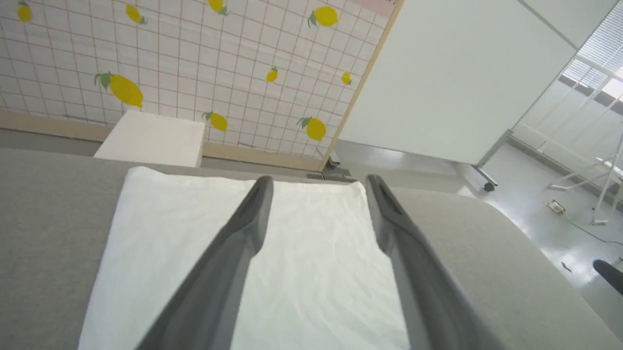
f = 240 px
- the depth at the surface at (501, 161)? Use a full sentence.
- The distance between the lens and the surface at (501, 161) is 2111 millimeters.
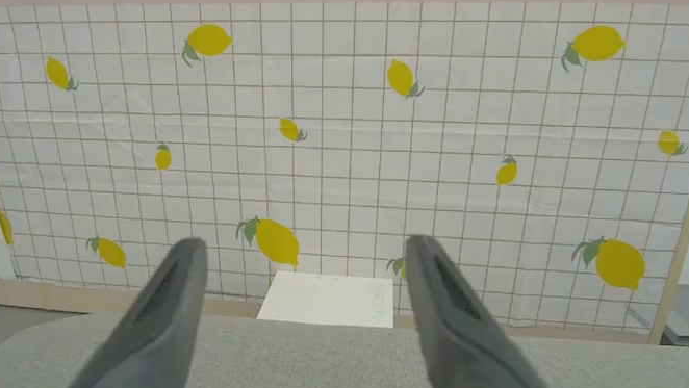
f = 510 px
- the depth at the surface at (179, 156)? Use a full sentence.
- The distance between the lens and the surface at (179, 156) is 904 millimeters.
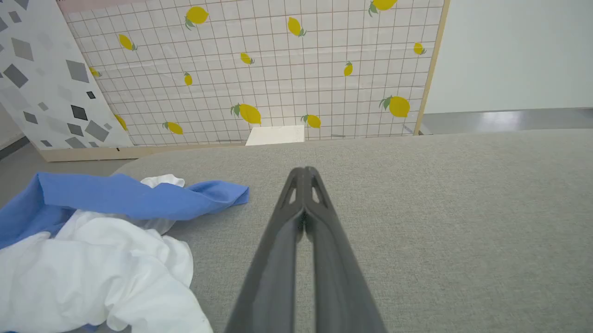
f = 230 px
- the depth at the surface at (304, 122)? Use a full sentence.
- The distance between the lens and the surface at (304, 122) is 944 millimeters.
